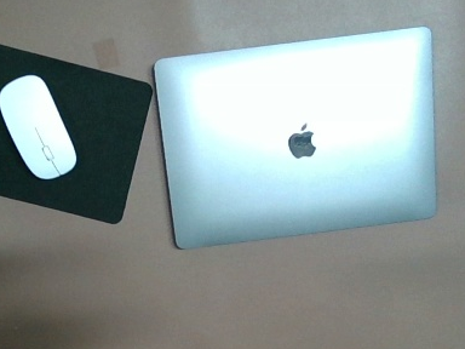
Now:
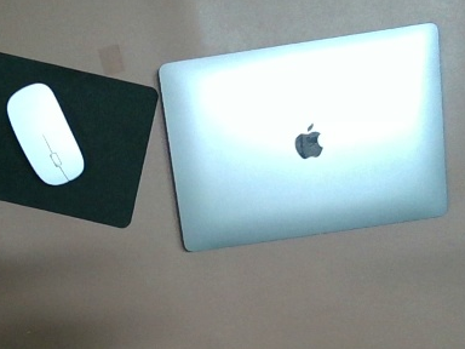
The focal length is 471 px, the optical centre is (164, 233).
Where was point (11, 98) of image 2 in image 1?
[3, 90]
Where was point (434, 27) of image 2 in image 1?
[427, 30]
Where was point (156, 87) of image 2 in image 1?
[151, 83]
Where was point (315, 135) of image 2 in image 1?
[308, 134]
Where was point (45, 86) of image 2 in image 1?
[38, 78]
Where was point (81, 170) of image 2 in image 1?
[73, 164]
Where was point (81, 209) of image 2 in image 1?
[72, 204]
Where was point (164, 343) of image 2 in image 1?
[153, 341]
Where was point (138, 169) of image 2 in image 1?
[131, 164]
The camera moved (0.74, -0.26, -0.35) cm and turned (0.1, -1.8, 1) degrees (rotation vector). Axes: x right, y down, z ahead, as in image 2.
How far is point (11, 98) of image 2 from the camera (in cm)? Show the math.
In image 1: (3, 90)
Lens distortion: small
Without the rotation = (3, 90) rotated by (-0.1, 1.8, -1) degrees = (17, 95)
Parallax in x = 17 − 11 = 6 px, too small to triangulate
Depth by eye ≈ 50.6 cm
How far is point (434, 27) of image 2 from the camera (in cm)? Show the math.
In image 1: (427, 30)
Lens distortion: small
Without the rotation = (427, 30) rotated by (-0.1, 1.8, -1) degrees = (443, 23)
Parallax in x = 443 − 434 = 9 px, too small to triangulate
Depth by eye ≈ 49.9 cm
